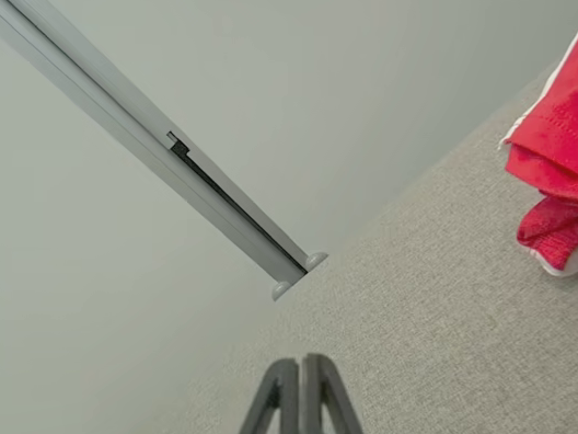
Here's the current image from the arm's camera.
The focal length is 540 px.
please estimate depth for the spot at column 118, row 378
I need it in inches. Answer in a sentence.
The depth is 34.3 inches.
Could you estimate how far the spot at column 201, row 123 is from the camera? I need it in inches. Tell me briefly.
Maybe 29.1 inches.
Report the point-to-point distance between the spot at column 201, row 123 and the spot at column 67, row 246. I need it in inches. Tell me briefly.
Around 10.4 inches.
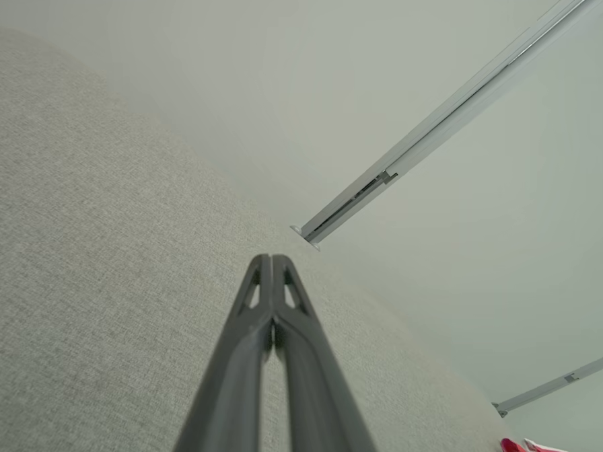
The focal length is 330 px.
please estimate depth for the spot at column 265, row 34
I need it in inches. Answer in a sentence.
The depth is 25.8 inches.
Could you estimate how far the spot at column 240, row 12 is from the camera? I need it in inches. Tell me briefly.
Maybe 25.1 inches.
Report the point-to-point distance between the spot at column 183, row 222 and the spot at column 476, row 14. I need it in inches. Tell me briefly.
Around 26.7 inches.
